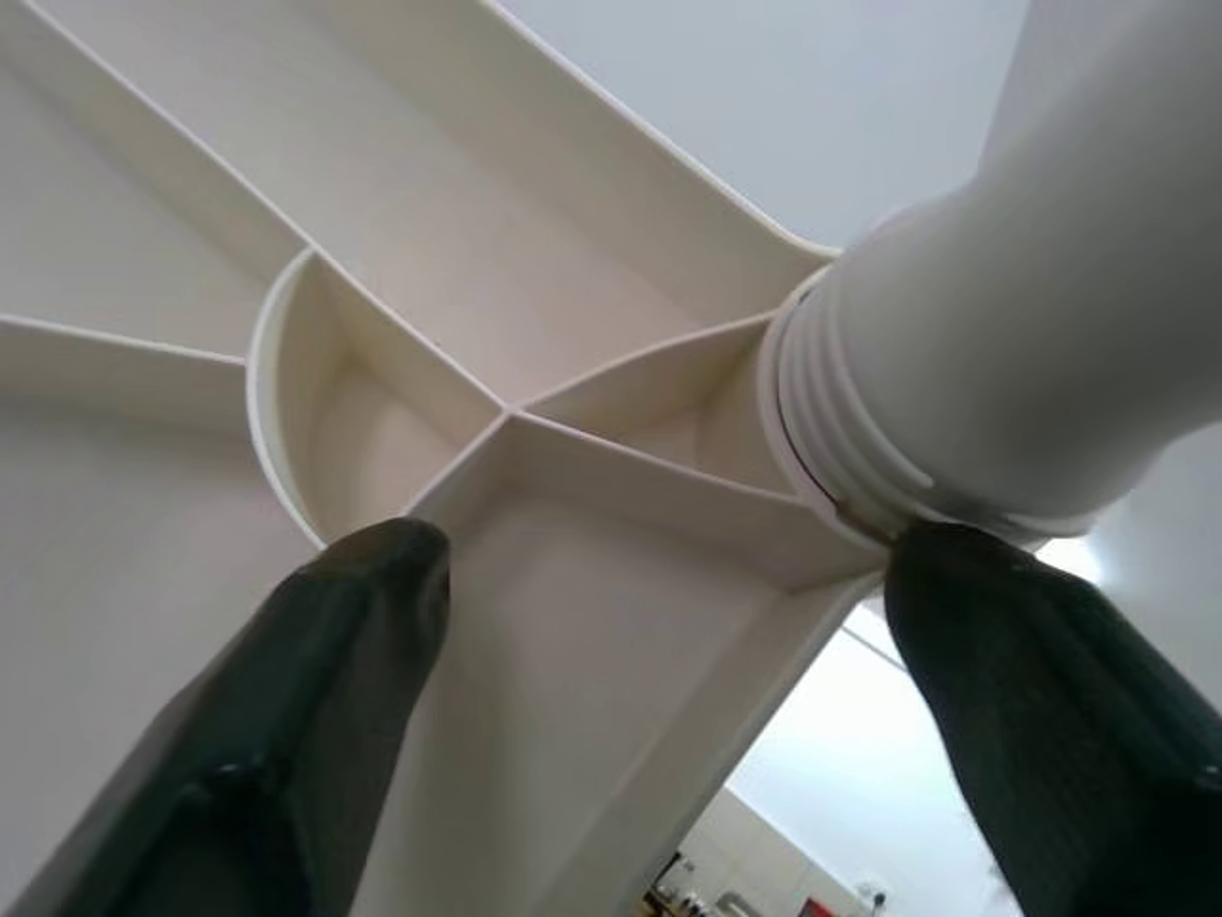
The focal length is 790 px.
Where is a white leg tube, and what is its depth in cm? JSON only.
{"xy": [995, 362], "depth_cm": 7.2}
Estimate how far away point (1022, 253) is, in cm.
6.6
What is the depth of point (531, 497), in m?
0.12
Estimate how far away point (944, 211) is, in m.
0.07
